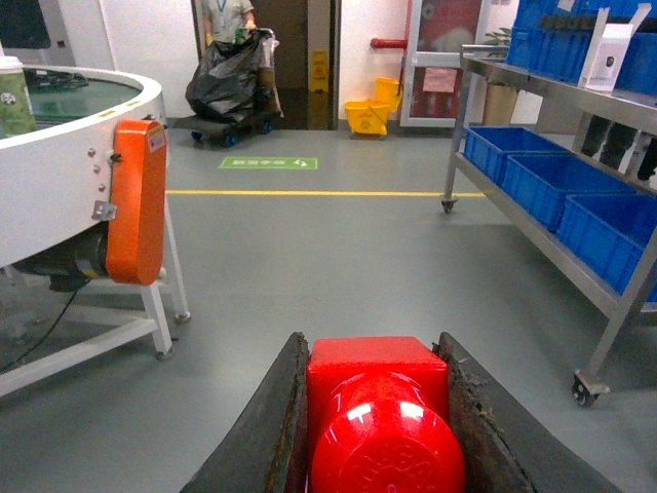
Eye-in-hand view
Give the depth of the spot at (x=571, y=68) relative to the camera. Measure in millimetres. Roughly 1546 mm from the viewpoint.
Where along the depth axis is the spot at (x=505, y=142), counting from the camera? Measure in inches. About 88.9 in.
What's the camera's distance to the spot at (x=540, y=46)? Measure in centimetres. The depth is 176.1 cm.
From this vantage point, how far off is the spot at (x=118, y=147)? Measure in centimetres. It's about 106.1 cm away.
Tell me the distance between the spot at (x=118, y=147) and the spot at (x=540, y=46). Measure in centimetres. Just about 172.0 cm.
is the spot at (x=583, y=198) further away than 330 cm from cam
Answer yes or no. no
